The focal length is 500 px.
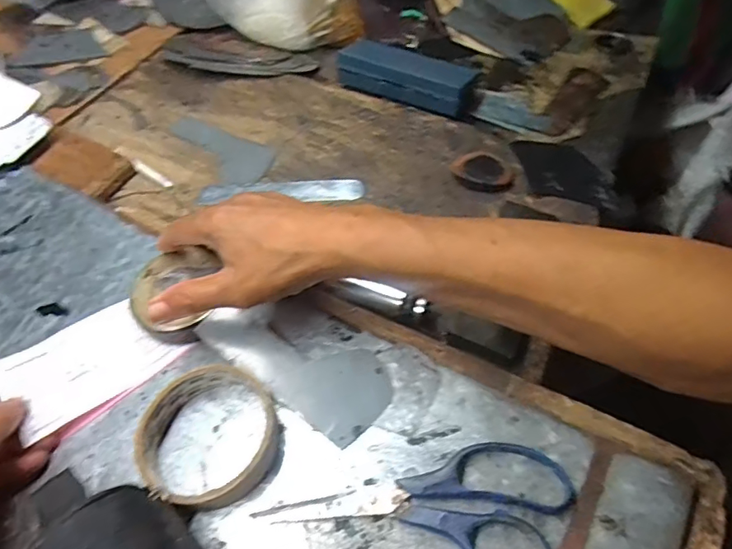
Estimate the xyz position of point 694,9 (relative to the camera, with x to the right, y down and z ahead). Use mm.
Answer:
(416, -336, 634)

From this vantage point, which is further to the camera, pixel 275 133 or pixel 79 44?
pixel 79 44

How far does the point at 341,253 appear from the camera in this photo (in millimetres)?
285

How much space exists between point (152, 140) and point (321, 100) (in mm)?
191

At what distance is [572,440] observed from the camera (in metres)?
0.299

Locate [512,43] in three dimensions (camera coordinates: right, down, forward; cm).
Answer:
(19.0, -30.0, 64.9)

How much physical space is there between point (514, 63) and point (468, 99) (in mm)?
103

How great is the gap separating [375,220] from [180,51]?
0.479 m

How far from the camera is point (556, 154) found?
0.491m

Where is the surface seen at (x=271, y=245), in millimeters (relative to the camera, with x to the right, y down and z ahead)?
(-56, -17, 297)

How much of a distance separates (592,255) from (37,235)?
1.463 ft

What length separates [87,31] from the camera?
2.129 ft

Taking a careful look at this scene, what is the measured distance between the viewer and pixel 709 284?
0.227 meters

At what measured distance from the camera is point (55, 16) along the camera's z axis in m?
0.683

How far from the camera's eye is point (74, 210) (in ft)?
1.484

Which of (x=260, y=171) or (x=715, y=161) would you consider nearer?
(x=260, y=171)

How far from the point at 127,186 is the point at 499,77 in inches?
17.36

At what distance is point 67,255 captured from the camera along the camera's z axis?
42.4cm

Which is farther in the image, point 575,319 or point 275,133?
point 275,133

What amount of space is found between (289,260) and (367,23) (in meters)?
0.548

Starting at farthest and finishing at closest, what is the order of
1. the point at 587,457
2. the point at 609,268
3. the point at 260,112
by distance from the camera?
the point at 260,112
the point at 587,457
the point at 609,268

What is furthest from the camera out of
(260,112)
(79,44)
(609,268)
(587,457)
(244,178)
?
(79,44)

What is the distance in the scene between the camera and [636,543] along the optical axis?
0.265 meters
